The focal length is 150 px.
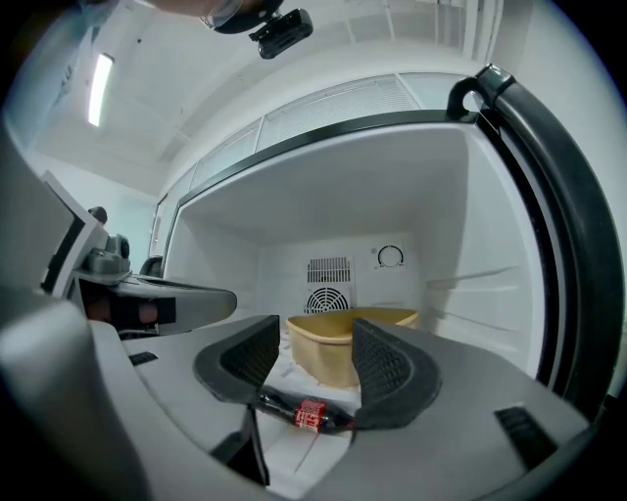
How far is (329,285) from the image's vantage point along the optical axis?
0.928 feet

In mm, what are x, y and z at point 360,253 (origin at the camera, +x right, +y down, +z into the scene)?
(88, 10, 275)

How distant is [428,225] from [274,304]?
0.33 meters

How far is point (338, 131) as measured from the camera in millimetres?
104

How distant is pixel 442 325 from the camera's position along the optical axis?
0.482 ft

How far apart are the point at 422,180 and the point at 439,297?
15.5 centimetres

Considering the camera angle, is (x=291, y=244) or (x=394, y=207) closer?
(x=394, y=207)

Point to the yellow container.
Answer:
[328, 357]

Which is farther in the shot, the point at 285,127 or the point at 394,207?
the point at 285,127

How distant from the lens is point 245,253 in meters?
0.31

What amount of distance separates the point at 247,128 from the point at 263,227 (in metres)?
1.47

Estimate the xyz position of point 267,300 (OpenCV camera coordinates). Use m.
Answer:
(-0.107, 0.121, 0.326)

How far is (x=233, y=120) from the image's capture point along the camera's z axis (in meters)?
1.27

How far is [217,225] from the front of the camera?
23.5 cm

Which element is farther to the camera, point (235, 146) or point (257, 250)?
point (235, 146)

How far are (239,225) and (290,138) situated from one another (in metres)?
0.17

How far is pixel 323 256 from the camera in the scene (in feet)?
0.99

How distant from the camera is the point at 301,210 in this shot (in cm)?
19.9
